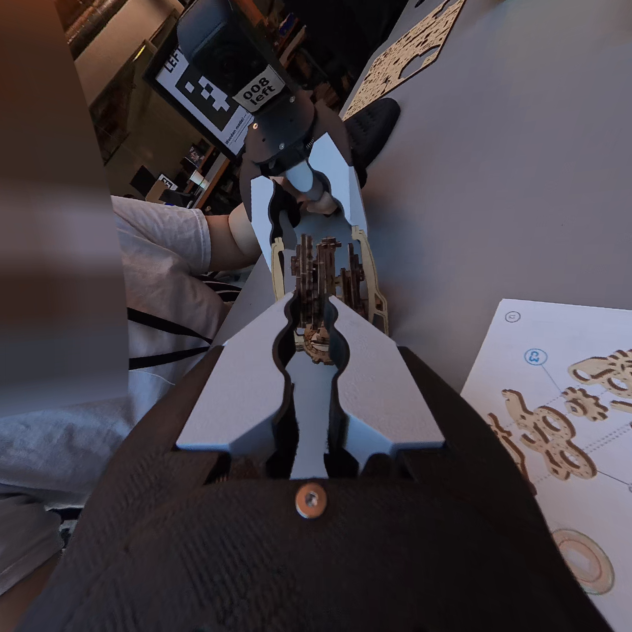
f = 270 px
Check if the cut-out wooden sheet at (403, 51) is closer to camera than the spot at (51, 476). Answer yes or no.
no
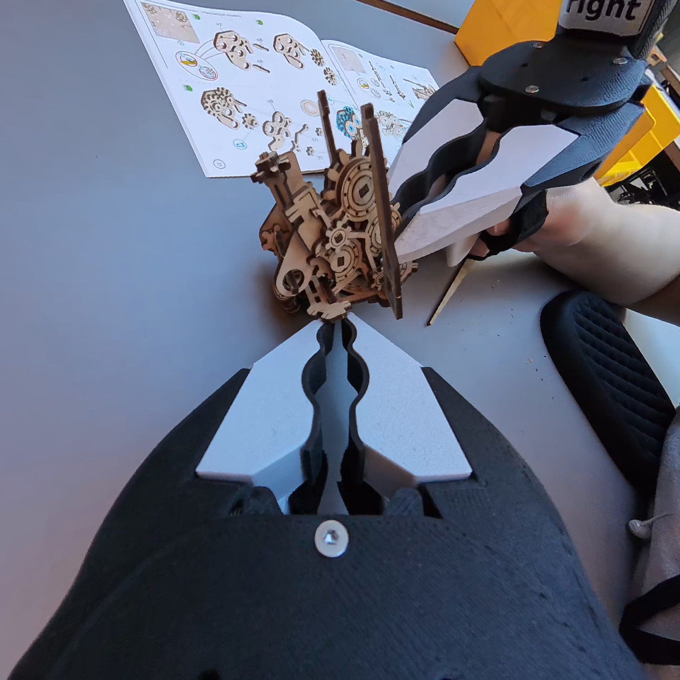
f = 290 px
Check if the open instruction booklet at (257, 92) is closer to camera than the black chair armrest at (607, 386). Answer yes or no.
yes
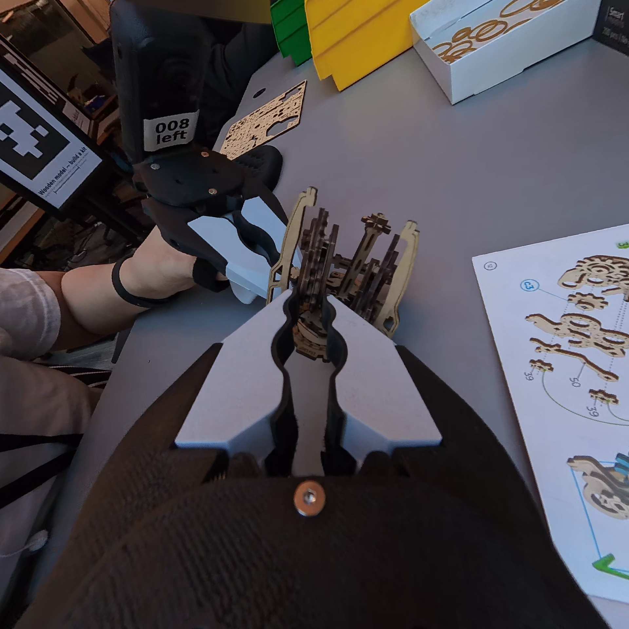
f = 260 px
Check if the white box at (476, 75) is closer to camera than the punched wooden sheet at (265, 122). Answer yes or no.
yes
